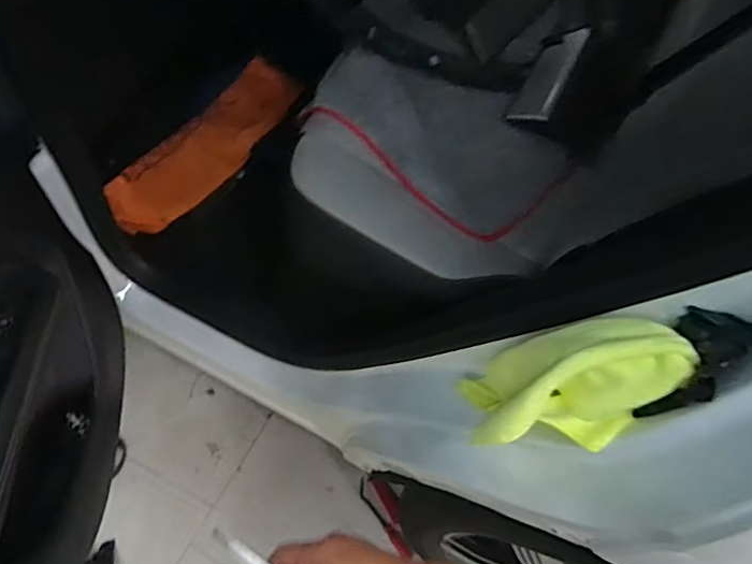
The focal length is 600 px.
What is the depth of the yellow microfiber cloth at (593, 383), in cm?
62.7
